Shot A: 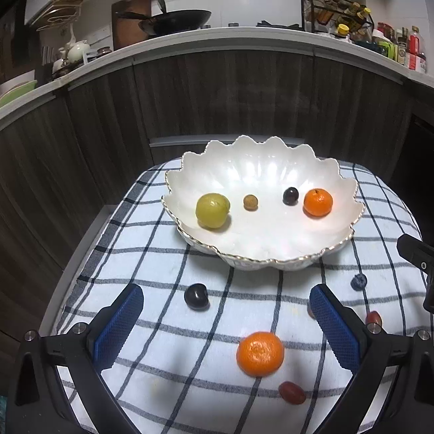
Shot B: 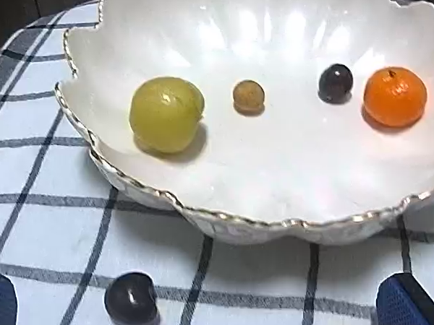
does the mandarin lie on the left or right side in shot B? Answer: Right
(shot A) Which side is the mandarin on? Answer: Right
